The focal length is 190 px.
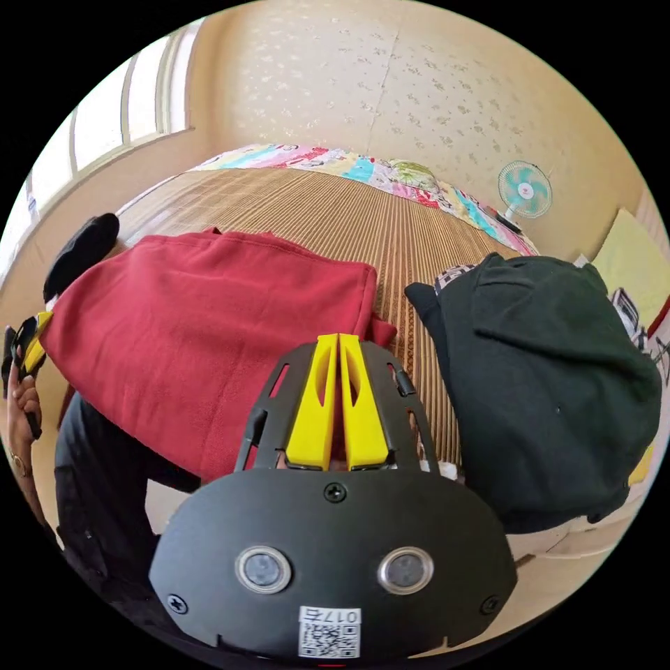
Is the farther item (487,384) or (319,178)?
(319,178)

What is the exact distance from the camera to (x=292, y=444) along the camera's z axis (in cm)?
6.2

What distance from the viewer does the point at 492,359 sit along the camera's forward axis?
150mm

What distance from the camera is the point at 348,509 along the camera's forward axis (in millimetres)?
40

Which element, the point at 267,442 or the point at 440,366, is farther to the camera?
the point at 440,366

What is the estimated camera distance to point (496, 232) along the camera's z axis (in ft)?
2.46

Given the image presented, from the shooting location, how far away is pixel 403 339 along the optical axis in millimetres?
287

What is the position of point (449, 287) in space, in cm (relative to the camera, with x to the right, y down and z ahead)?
(16.4, -7.7, 24.8)

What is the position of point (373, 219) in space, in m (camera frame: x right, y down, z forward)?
(0.112, -0.358, 0.503)

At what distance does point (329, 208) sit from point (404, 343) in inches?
17.73

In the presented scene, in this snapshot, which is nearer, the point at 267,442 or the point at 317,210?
the point at 267,442

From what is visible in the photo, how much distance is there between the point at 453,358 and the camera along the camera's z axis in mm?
197

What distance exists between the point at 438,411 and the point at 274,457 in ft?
0.79

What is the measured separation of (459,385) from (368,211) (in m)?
0.57

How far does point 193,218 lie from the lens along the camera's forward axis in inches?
15.64

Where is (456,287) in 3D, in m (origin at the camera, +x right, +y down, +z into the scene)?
(0.166, -0.073, 0.231)

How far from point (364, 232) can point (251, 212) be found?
0.999 feet

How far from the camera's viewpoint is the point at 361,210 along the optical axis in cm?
51.9

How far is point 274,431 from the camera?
65 mm

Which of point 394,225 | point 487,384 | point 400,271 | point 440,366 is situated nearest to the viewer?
point 487,384

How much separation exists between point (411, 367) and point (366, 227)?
0.40 m

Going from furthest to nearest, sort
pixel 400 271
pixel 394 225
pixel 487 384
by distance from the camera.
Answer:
1. pixel 394 225
2. pixel 400 271
3. pixel 487 384

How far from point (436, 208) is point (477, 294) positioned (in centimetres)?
79.4
